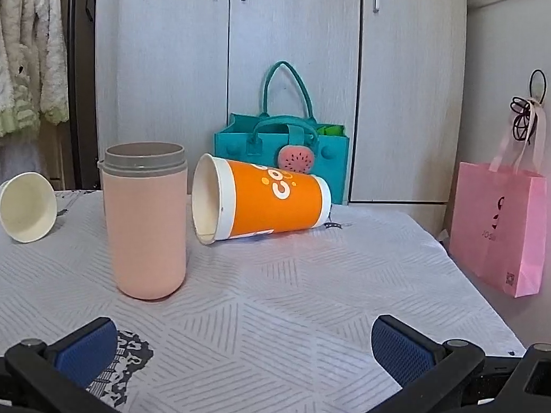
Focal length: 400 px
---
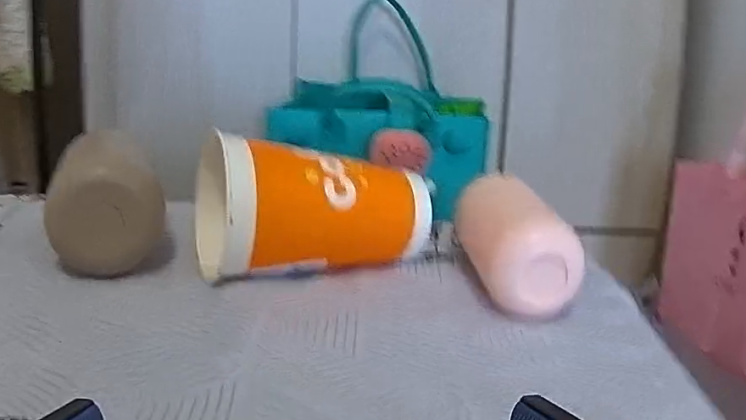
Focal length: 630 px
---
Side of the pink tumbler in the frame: right.
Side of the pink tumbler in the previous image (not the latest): left.
